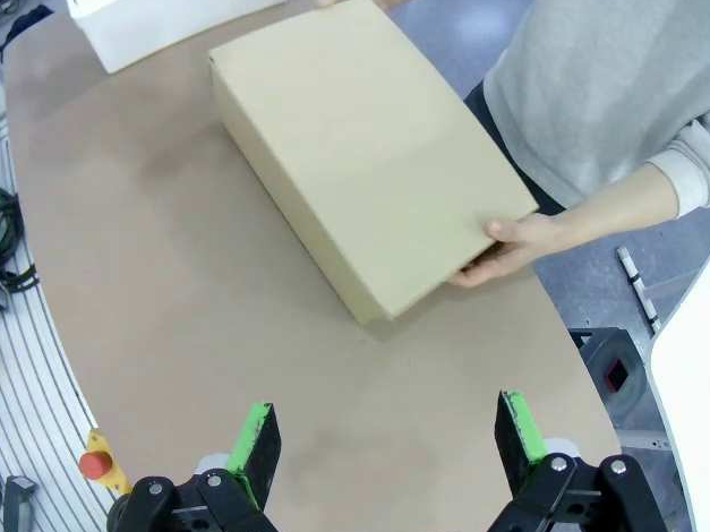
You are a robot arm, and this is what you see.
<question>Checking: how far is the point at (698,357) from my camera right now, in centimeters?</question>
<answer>54.3 centimeters</answer>
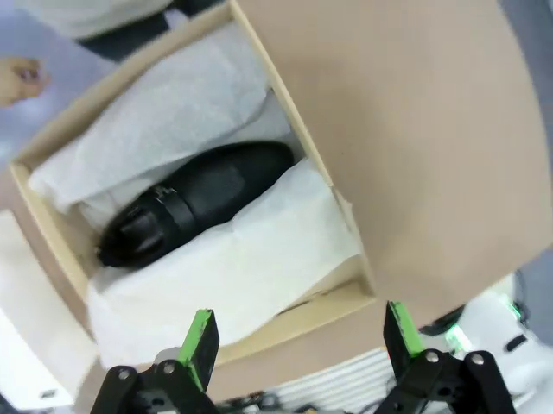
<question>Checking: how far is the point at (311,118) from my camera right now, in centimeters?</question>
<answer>39.5 centimeters</answer>
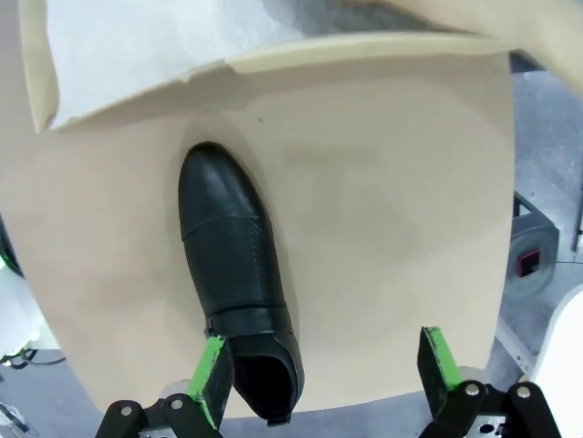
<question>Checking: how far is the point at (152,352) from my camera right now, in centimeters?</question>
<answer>39.6 centimeters</answer>
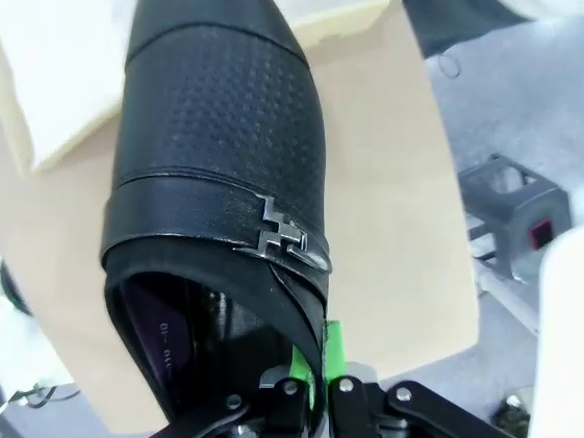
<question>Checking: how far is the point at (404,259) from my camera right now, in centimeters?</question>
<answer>42.8 centimeters</answer>
